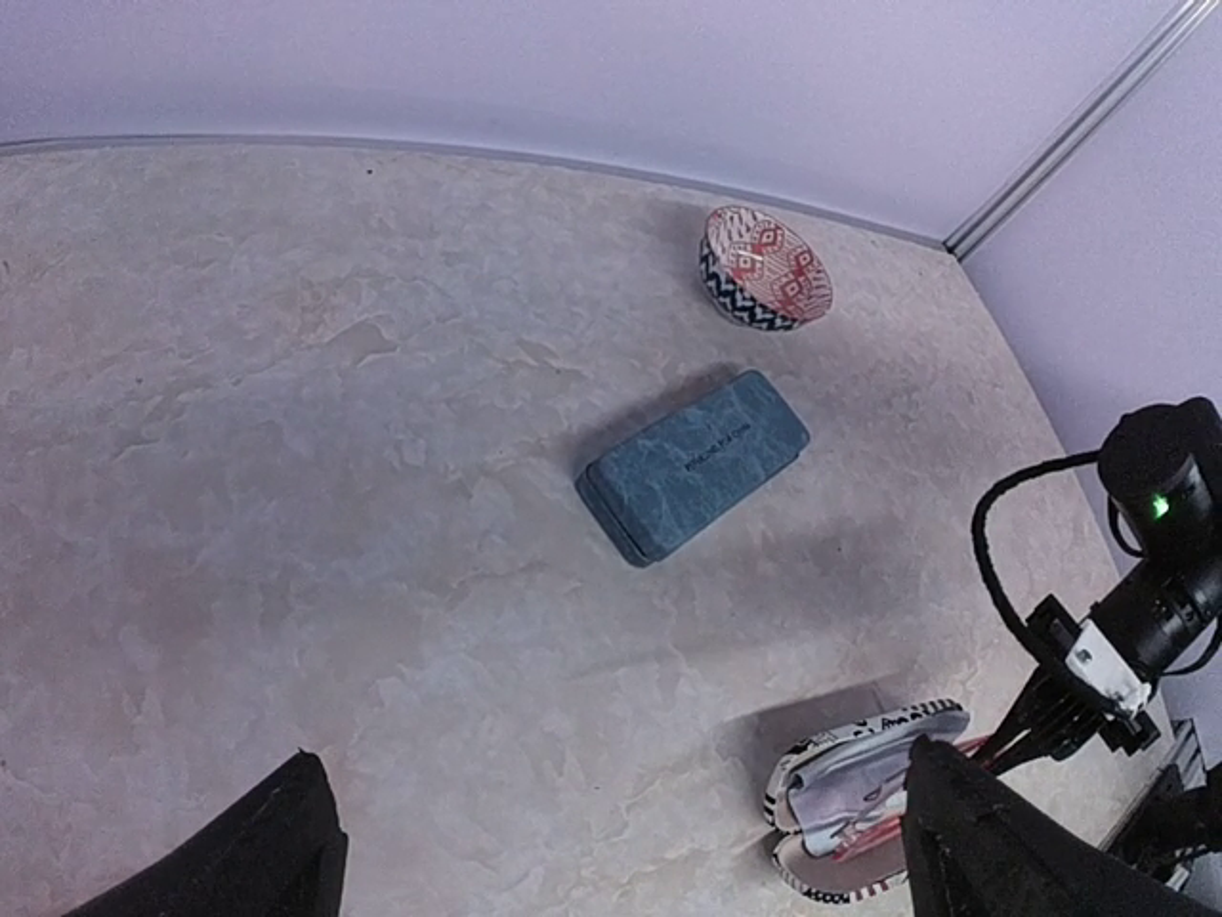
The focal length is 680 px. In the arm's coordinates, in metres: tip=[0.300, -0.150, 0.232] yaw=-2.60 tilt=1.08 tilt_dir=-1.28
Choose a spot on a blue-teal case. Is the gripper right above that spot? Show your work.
Blue-teal case: at (659, 488)
Where the gripper would land: (414, 819)
Error right in the picture ≈ 0.112 m
Error up in the picture ≈ 0.180 m
Picture right, in the arm's axes = (cos(yaw), sin(yaw)) = (cos(-2.60), sin(-2.60)) = (-0.857, -0.516)
Picture up, in the arm's axes = (-sin(yaw), cos(yaw)) = (0.516, -0.857)
Move = error right × picture right + error up × picture up = 0.112 × (-0.857, -0.516) + 0.180 × (0.516, -0.857) = (-0.003, -0.212) m
Target = tip + move = (0.300, -0.150) + (-0.003, -0.212) = (0.297, -0.362) m
Length of the move = √((-0.003)² + (-0.212)²) = 0.212 m
Lined up (within 0.02 m)? 0.212 ≥ 0.02, so no
